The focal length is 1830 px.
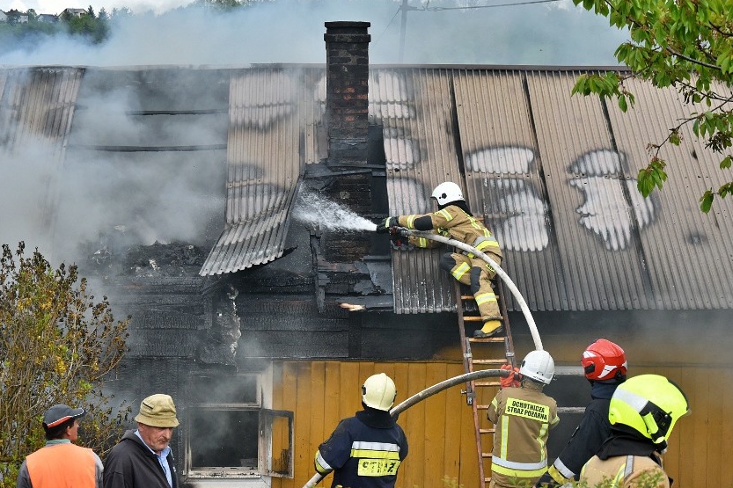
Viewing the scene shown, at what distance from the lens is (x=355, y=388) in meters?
17.9

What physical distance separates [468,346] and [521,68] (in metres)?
5.82

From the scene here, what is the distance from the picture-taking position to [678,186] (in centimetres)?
1909

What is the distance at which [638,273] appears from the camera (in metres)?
17.8

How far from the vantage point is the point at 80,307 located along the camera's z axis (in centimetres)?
1336

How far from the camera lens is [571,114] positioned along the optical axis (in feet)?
66.5

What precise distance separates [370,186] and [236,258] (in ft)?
8.01

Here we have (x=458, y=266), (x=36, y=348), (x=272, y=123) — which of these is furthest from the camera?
(x=272, y=123)

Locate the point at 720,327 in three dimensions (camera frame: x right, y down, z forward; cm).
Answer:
(355, 84, 1837)

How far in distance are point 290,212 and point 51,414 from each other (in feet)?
25.9

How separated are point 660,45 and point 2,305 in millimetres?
5048

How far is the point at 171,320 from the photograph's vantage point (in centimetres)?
1760

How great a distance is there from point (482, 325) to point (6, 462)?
590 cm

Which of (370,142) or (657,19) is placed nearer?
(657,19)

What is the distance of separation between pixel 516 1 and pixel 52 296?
52.8 metres

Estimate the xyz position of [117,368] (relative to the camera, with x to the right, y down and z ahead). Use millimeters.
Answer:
(-2365, 1187, 17378)

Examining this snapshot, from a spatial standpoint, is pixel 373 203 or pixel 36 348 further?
pixel 373 203

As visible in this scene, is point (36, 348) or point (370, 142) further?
point (370, 142)

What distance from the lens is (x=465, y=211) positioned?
17.3 metres

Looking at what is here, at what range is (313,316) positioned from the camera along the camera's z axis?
58.3ft

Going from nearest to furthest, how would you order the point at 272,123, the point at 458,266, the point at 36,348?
the point at 36,348
the point at 458,266
the point at 272,123

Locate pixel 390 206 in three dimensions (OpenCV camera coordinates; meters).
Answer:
(0.23, -0.37, 18.03)

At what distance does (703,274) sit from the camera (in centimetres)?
1784
